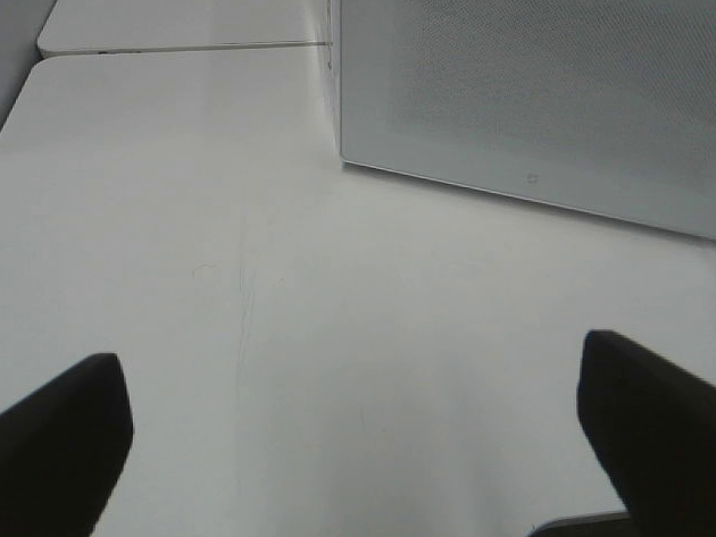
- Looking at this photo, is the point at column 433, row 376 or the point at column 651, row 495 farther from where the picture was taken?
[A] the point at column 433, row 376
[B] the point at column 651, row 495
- [A] the point at column 433, row 376
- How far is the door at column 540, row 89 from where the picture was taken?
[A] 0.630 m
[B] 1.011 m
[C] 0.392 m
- [C] 0.392 m
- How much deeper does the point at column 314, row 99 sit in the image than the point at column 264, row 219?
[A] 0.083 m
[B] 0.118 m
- [B] 0.118 m
